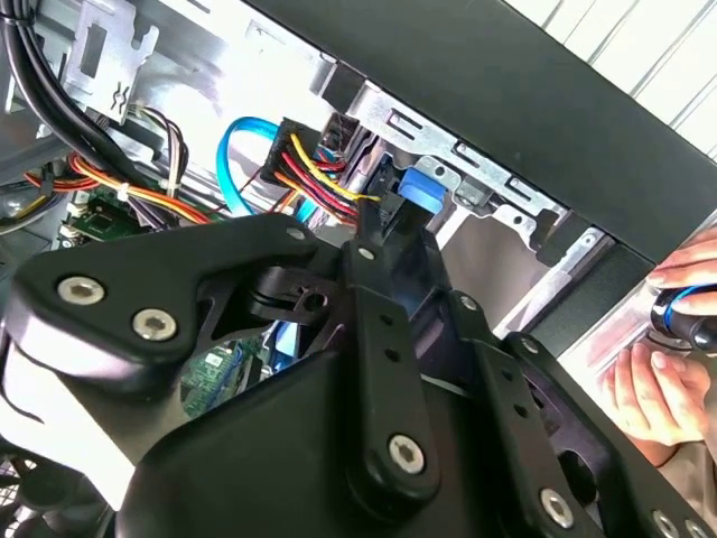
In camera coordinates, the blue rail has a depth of 155 mm.
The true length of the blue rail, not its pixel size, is 17 mm.
